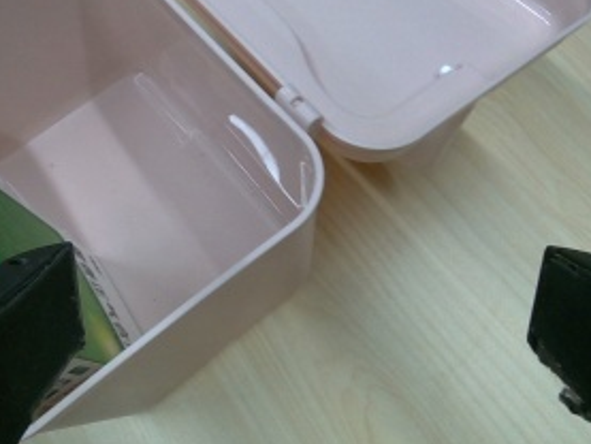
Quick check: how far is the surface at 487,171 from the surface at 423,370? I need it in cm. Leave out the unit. 13.2
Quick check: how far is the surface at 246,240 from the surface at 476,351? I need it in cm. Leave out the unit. 14.9
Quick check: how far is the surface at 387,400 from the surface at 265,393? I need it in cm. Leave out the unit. 6.8
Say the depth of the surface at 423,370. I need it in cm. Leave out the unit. 26.5
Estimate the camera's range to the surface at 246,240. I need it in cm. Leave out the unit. 29.1
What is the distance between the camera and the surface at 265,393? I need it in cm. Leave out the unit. 26.2
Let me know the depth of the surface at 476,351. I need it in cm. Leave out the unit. 26.7
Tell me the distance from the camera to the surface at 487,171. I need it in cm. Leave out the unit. 30.5
